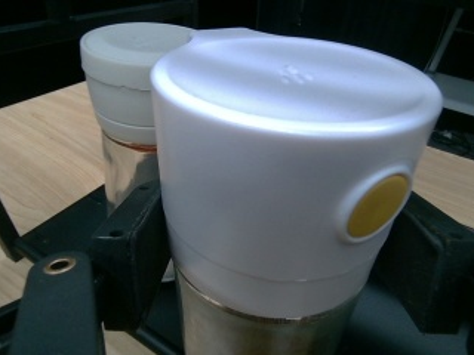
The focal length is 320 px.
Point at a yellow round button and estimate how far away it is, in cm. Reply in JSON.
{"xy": [378, 206], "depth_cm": 4.9}
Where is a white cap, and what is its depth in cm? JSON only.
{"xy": [122, 48], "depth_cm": 12.3}
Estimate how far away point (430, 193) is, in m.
0.32
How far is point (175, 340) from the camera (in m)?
0.17
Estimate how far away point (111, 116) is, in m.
0.13
